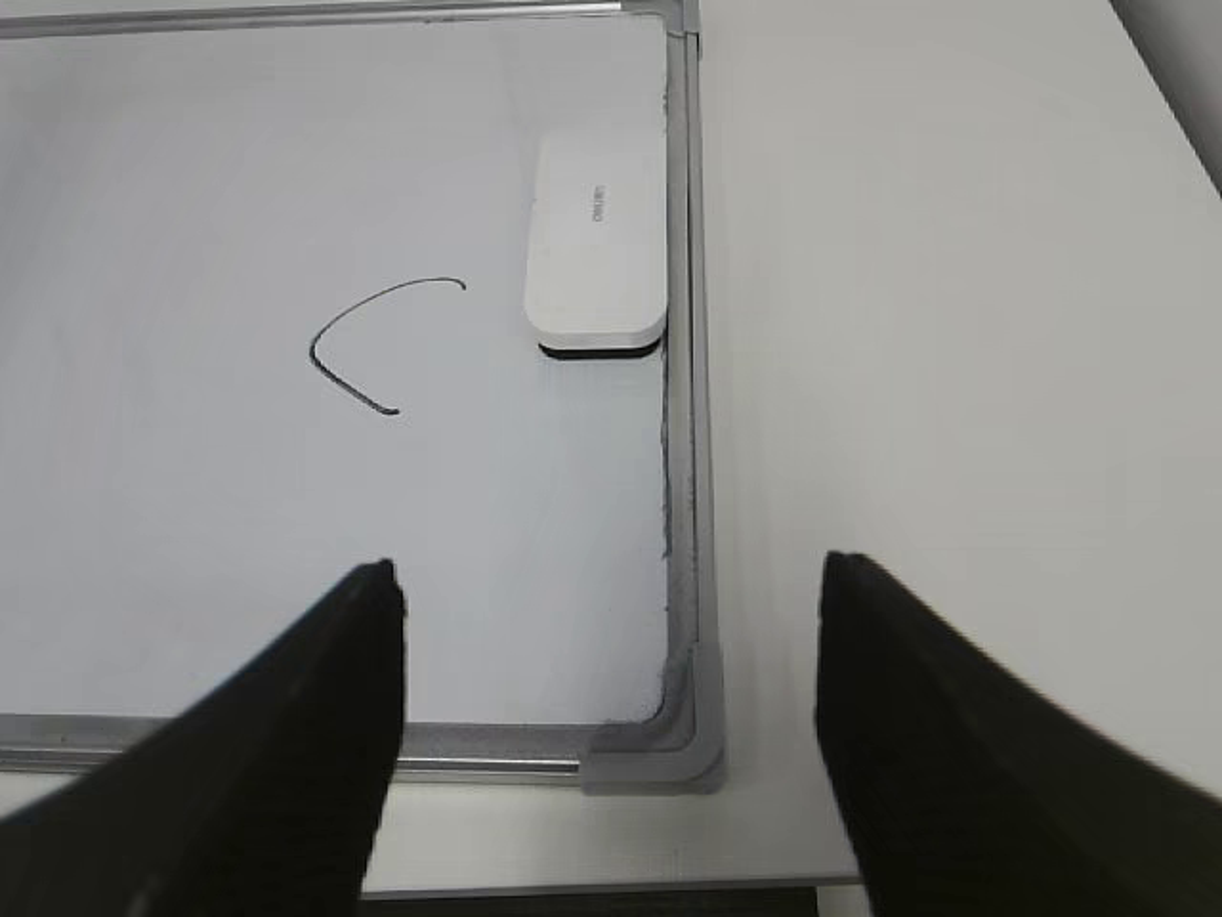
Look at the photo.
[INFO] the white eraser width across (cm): 6.0
